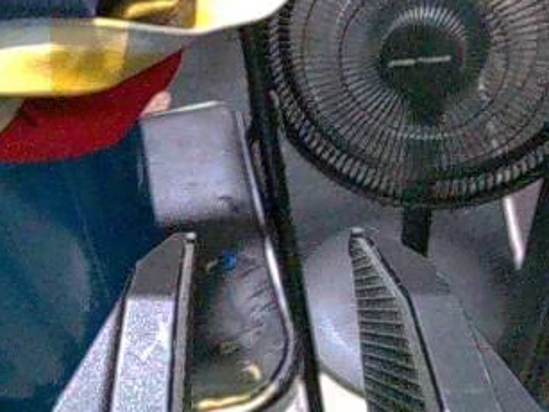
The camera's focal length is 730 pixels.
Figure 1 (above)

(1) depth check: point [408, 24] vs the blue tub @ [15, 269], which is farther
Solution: point [408, 24]
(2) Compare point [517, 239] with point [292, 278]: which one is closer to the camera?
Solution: point [292, 278]
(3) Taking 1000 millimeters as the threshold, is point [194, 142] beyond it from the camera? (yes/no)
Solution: no
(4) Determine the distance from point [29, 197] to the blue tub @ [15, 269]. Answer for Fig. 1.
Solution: 65 millimeters
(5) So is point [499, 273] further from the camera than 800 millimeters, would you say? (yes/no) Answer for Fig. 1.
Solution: yes
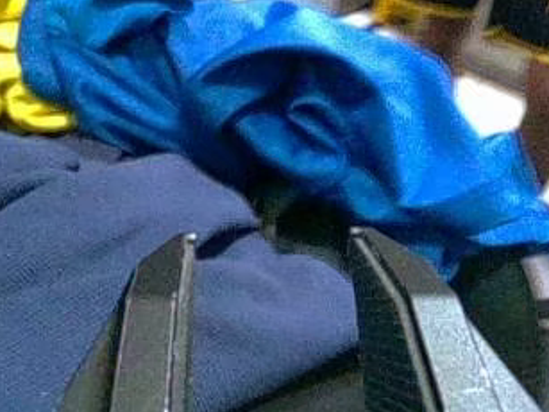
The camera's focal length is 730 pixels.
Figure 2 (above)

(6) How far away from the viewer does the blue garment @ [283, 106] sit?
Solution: 336 millimeters
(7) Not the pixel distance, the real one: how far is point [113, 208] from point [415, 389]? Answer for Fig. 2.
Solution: 151 millimeters
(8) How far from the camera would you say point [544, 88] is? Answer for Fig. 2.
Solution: 1202 millimeters
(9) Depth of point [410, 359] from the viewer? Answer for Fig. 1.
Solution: 88 millimeters
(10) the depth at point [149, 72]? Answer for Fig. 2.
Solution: 338 millimeters
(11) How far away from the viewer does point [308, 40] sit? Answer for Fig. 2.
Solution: 322 millimeters
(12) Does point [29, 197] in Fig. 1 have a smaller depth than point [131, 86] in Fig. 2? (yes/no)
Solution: no
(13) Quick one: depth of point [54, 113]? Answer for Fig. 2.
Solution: 361 millimeters
